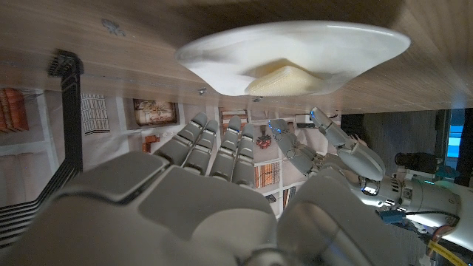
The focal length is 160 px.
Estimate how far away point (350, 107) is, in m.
0.647
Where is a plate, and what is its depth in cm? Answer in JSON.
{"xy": [295, 40], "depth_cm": 13.7}
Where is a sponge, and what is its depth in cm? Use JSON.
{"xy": [284, 80], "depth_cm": 20.8}
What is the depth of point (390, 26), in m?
0.139
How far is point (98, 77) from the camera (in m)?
0.319
